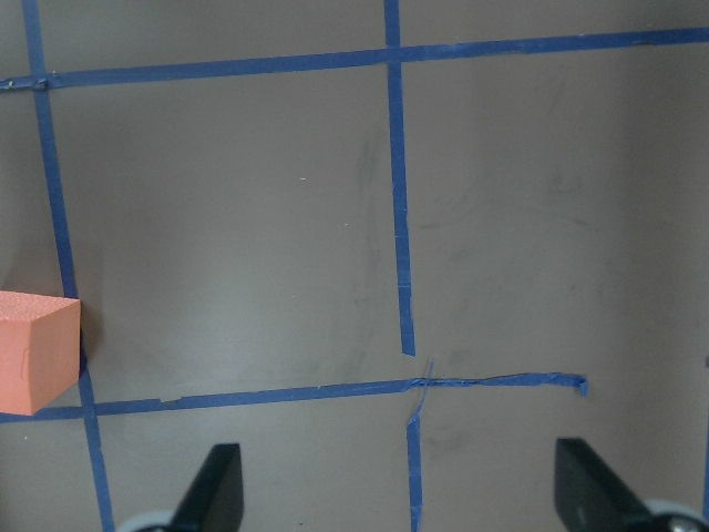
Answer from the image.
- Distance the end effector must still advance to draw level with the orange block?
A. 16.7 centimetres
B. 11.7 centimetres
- A. 16.7 centimetres
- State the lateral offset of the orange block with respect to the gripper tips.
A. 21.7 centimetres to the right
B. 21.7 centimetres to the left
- B. 21.7 centimetres to the left
